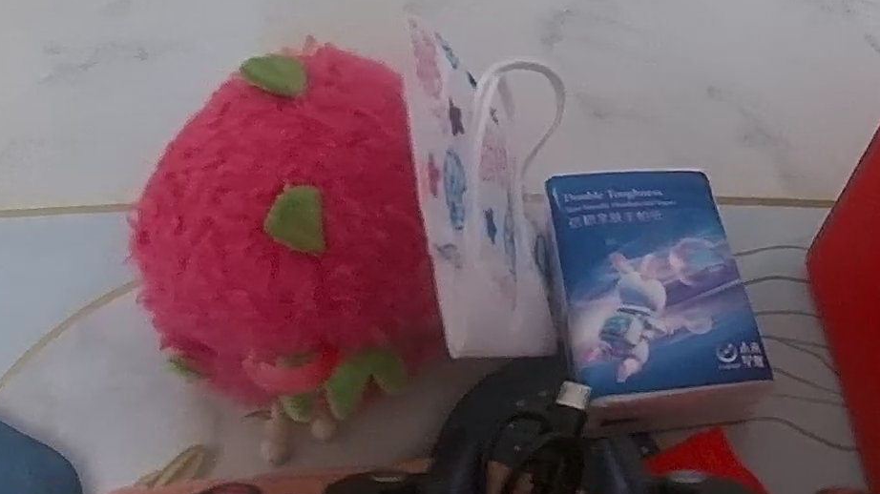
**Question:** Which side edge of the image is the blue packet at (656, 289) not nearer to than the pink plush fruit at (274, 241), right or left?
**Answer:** left

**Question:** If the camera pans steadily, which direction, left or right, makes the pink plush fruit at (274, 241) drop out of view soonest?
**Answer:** right

